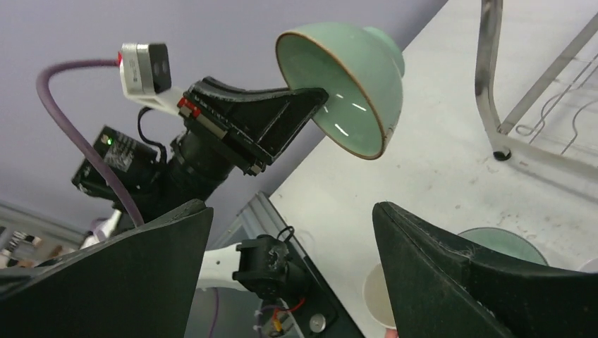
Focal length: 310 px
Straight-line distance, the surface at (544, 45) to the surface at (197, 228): 65.6cm.
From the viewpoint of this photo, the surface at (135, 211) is 28.2cm away.
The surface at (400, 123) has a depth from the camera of 63.1cm.
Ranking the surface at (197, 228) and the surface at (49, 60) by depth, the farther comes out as the surface at (49, 60).
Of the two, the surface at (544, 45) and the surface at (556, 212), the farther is the surface at (544, 45).
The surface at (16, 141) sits 53.7cm from the camera.
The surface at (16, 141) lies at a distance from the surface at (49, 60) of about 15.9cm.
